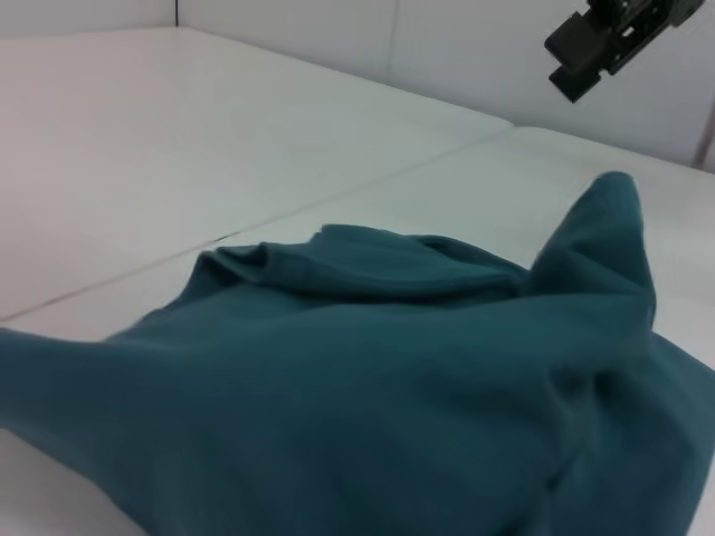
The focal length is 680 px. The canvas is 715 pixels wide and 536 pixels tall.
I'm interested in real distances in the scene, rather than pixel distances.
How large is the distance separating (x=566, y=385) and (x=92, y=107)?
57.2 centimetres

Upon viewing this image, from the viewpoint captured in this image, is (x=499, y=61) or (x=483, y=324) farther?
(x=499, y=61)

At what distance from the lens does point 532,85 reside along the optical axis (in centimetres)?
77.9

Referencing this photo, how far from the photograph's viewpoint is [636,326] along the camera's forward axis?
251mm

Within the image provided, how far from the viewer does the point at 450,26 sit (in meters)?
0.813

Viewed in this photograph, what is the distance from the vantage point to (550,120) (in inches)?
30.67

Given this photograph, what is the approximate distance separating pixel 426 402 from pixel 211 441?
0.063 m

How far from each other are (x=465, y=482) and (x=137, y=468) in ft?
0.325

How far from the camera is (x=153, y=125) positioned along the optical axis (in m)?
0.637

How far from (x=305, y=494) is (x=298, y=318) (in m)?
0.059

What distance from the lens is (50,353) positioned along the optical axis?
0.221 metres

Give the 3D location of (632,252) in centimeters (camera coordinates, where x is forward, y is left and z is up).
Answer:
(26.7, -11.0, 0.8)

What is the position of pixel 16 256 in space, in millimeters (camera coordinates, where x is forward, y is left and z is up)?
(398, 193, 10)

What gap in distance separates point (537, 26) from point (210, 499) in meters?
0.697

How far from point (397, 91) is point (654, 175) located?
33.9 cm

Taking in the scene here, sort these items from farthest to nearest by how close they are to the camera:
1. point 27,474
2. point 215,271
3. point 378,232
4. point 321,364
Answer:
1. point 378,232
2. point 215,271
3. point 27,474
4. point 321,364

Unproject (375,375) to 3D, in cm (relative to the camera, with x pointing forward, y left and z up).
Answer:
(20.0, -0.7, -3.0)

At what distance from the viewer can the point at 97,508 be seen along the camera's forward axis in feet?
0.807

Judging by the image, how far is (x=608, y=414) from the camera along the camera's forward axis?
291mm

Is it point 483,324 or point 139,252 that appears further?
point 139,252

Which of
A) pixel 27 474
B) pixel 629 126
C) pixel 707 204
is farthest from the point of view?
pixel 629 126

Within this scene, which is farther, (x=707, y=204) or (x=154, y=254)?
(x=707, y=204)

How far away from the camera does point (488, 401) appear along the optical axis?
0.209 metres
